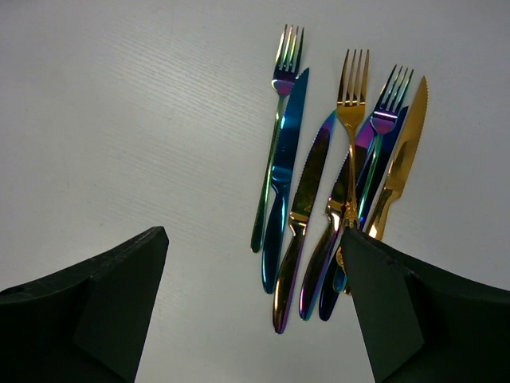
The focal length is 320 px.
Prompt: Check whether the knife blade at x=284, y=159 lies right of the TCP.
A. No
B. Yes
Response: B

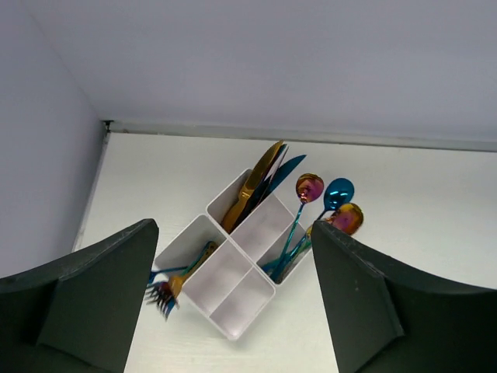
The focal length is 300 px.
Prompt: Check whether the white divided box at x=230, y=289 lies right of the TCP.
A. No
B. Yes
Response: A

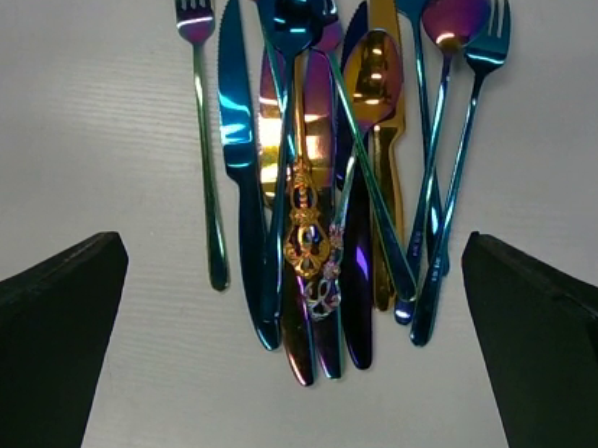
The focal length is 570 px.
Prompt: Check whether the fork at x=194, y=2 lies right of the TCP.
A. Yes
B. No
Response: B

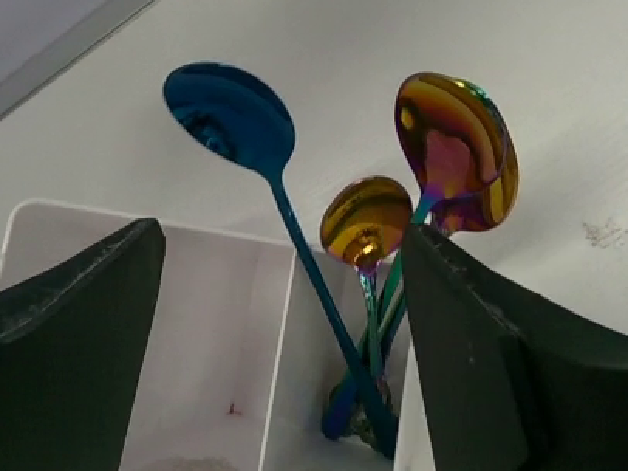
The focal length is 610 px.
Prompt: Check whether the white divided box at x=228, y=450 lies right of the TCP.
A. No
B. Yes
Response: A

